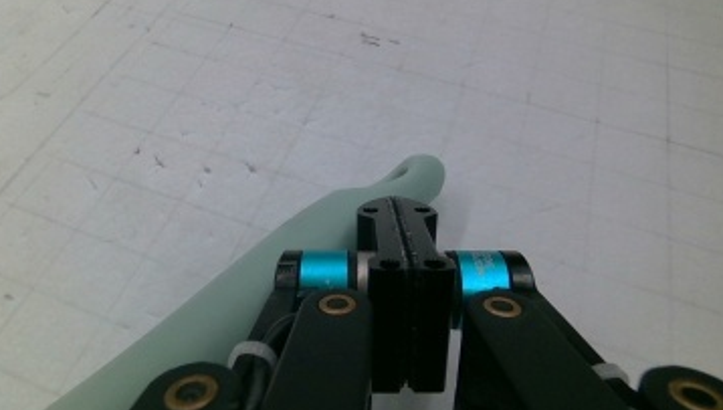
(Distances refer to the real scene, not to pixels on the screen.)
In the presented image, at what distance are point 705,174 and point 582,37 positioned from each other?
71 millimetres

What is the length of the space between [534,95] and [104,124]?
0.154m

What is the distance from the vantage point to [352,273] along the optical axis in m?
0.080

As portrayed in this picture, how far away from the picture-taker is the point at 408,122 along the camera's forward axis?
0.506 feet

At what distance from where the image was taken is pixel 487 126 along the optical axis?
0.155m

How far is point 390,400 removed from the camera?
10.6cm

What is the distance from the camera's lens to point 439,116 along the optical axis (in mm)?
156

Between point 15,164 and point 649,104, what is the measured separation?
22.1 centimetres

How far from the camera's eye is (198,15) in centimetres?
18.0

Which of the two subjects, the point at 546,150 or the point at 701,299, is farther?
the point at 546,150

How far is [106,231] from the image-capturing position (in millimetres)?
128

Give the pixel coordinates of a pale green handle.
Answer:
(227, 305)

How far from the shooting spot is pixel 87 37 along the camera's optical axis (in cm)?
17.1

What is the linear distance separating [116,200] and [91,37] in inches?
3.20

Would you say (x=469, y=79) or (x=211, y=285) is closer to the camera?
(x=211, y=285)

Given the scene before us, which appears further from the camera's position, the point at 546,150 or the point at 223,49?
the point at 223,49

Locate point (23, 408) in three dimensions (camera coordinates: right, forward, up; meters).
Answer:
(-0.083, 0.103, -0.050)

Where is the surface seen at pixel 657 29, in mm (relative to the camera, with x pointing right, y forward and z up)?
(123, 186, 73)
